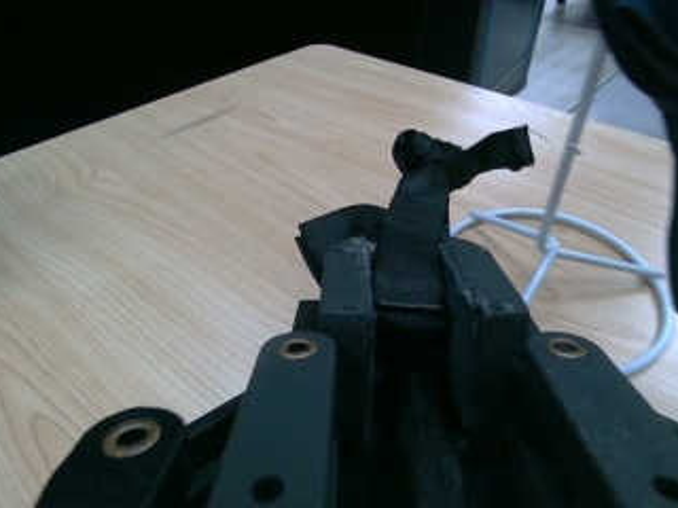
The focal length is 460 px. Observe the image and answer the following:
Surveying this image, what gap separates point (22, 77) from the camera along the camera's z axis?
95.3 cm

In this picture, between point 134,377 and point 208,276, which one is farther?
point 208,276

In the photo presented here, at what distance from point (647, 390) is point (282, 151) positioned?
306 mm

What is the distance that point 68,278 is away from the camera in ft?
0.934

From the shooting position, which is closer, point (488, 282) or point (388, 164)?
point (488, 282)

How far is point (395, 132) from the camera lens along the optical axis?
1.349 feet

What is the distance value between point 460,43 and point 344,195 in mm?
1236

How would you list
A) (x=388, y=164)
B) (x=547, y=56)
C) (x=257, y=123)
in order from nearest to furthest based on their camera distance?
1. (x=388, y=164)
2. (x=257, y=123)
3. (x=547, y=56)

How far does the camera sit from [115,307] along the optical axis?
0.265m

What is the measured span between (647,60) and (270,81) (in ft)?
1.439

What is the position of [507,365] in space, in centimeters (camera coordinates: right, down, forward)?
(2.9, 1.9, 7.6)

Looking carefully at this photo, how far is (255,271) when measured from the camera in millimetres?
282

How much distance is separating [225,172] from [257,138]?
5.8 cm

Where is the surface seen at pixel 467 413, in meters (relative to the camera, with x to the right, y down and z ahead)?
(0.023, 0.028, 0.080)

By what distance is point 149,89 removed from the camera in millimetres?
1174

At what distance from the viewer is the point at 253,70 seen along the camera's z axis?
1.742 ft

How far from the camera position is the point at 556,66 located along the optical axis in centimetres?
230.4
